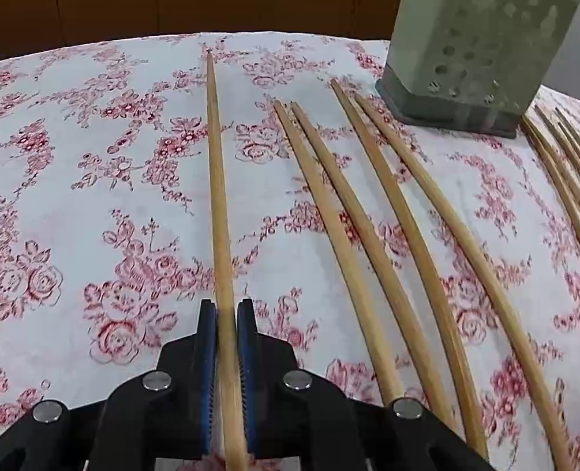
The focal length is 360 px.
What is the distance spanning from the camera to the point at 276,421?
0.221 feet

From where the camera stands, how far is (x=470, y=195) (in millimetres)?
192

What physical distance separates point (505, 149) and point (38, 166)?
12.61 inches

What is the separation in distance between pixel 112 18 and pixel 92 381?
1347mm

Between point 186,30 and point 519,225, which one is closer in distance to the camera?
point 519,225

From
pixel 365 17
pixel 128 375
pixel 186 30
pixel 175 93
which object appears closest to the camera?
pixel 128 375

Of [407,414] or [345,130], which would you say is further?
[345,130]

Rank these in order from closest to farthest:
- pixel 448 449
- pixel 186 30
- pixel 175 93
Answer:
pixel 448 449 → pixel 175 93 → pixel 186 30

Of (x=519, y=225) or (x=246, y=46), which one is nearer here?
(x=519, y=225)

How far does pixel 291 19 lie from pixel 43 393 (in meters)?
1.391

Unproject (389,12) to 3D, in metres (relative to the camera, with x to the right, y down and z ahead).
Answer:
(0.444, -0.882, 1.199)

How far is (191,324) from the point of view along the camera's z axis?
12.3 centimetres

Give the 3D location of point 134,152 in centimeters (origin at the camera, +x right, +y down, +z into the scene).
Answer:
(-8.2, -4.4, 17.2)

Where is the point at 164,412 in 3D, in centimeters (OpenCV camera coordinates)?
(-2.5, 3.8, 6.5)

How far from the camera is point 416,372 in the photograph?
0.125 m

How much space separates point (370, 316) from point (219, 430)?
71 millimetres

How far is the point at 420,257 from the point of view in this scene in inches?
6.13

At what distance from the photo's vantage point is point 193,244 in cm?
14.4

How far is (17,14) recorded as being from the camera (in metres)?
0.831

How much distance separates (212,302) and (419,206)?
11.9 centimetres

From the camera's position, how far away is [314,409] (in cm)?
6.8

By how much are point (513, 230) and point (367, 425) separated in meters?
0.165

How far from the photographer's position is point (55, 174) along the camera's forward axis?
0.509ft
